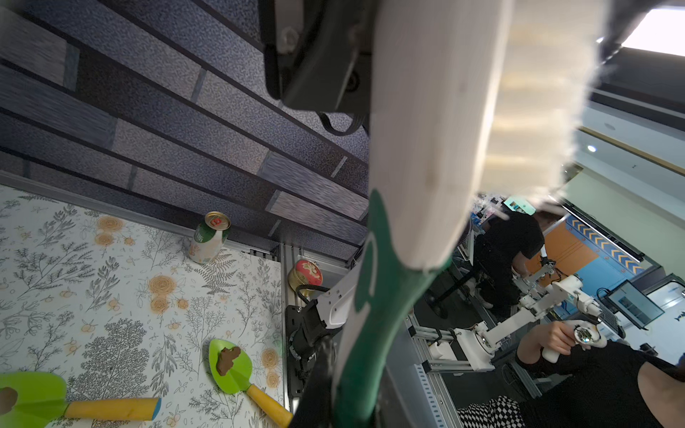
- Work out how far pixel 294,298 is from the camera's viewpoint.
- about 68.2 cm
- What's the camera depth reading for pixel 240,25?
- about 44.5 cm
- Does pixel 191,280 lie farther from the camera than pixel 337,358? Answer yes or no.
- yes
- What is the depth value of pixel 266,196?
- about 67.9 cm
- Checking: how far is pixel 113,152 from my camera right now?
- about 52.5 cm
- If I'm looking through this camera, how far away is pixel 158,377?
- about 40.0 cm
